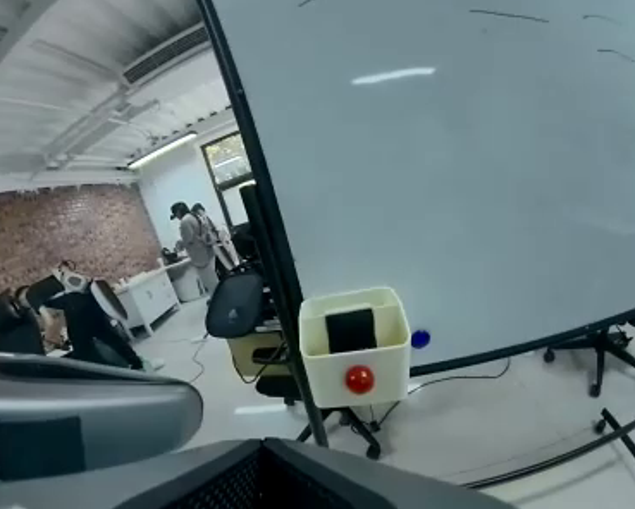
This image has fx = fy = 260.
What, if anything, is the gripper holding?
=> The gripper doesn't appear to be holding anything.
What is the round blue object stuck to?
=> The whiteboard
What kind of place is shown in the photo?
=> An office or workshop room
What is the depth value of the box near (355,341) (m)? Answer in JSON.
=> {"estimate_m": 0.27}
